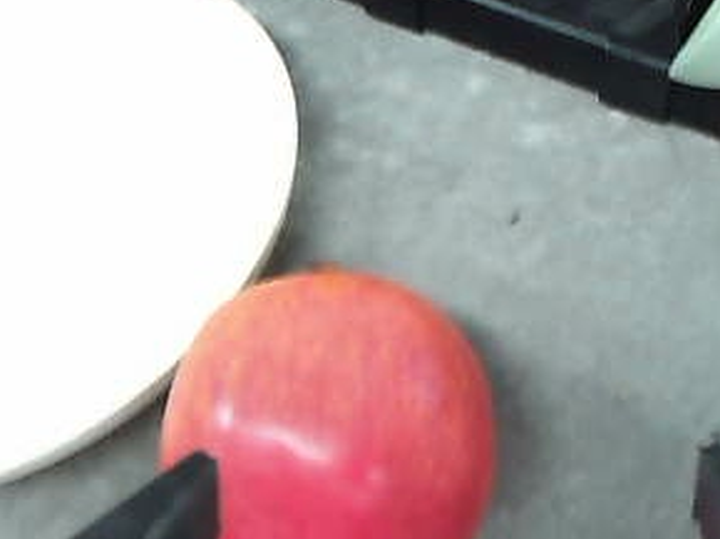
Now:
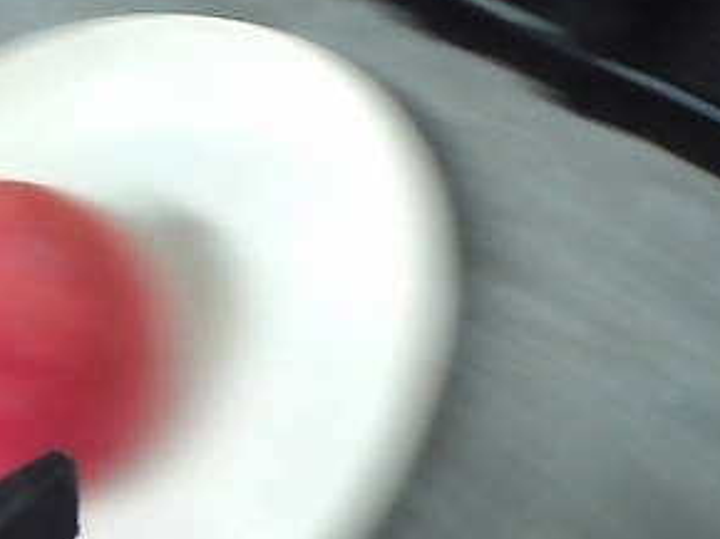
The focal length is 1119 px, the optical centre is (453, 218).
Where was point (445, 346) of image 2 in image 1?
[292, 187]
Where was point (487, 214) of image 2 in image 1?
[319, 96]
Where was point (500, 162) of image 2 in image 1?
[326, 60]
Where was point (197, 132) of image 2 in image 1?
[70, 54]
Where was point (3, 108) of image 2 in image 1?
out of view
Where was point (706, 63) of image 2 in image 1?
out of view
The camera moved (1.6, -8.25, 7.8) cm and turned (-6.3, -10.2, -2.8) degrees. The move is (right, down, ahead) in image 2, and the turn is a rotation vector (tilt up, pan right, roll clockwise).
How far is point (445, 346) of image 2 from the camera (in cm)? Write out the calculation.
Same point in image 1: (292, 187)
Lens distortion: small
Without the rotation = (292, 187) rotated by (6.3, 10.2, 2.8) degrees = (497, 61)
Parallax in y = 61 - 346 = -285 px
Pixels from centre = 61 - 218 = -157 px
Depth = (focal length * move down - pixels from centre * move ahead) / parallax = (1119 * (-8.25) - (-157) * 7.8) / (-285) = (-9231.75 - (-1224.6)) / (-285) = -8007.15 / (-285) = 28.1 cm
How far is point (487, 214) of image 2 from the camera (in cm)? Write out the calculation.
Same point in image 1: (319, 96)
Lens distortion: small
Without the rotation = (319, 96) rotated by (6.3, 10.2, 2.8) degrees = (528, -32)
Parallax in y = -32 - 214 = -246 px
Pixels from centre = -32 - 218 = -250 px
Depth = (focal length * move down - pixels from centre * move ahead) / parallax = (1119 * (-8.25) - (-250) * 7.8) / (-246) = (-9231.75 - (-1950)) / (-246) = -7281.75 / (-246) = 29.6 cm
